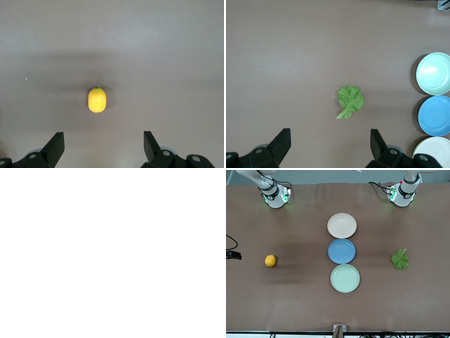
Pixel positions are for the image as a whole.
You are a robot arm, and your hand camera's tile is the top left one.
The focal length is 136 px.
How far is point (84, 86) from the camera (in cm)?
48.0
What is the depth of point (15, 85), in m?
0.475
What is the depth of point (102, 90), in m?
0.444
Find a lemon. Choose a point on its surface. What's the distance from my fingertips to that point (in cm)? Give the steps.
Where the fingertips would meet: at (103, 133), depth ≈ 16.4 cm
Lemon: at (97, 100), depth ≈ 42.8 cm
Ahead = object depth − fingertip depth = 42.8 − 16.4 = 26.4 cm
Right of the fingertips ≈ -3.8 cm
Down from the fingertips ≈ -1.0 cm
Straight-line distance = √(ahead² + right² + down²) = √(26.4² + (-3.8)² + (-1.0)²) = 26.7 cm
